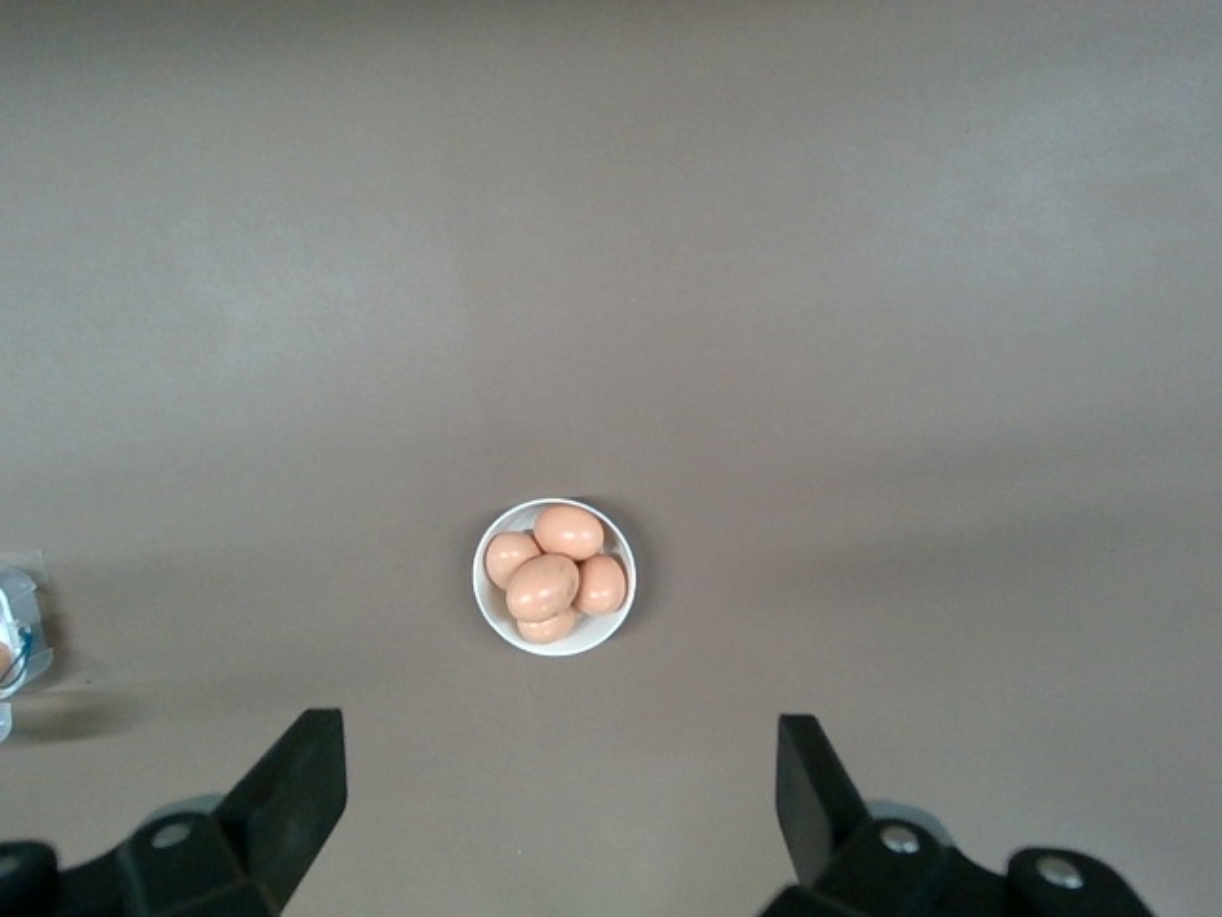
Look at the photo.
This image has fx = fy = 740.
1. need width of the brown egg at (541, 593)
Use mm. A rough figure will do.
Approximately 47 mm.
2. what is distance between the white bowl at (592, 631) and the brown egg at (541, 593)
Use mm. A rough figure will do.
About 60 mm apart.
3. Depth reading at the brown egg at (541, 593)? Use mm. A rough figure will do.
Close to 513 mm.
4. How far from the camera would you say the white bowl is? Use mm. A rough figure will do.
548 mm, roughly.
